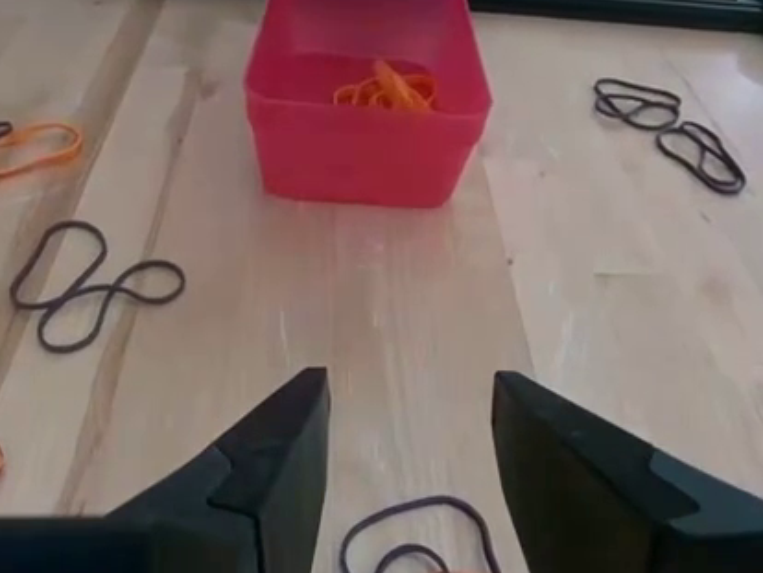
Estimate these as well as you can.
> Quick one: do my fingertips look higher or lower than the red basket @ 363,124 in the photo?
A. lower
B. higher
A
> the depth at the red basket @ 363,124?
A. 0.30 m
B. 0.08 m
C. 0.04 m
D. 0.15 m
A
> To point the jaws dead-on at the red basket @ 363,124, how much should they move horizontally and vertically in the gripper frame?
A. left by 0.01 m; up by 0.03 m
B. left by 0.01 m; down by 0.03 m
A
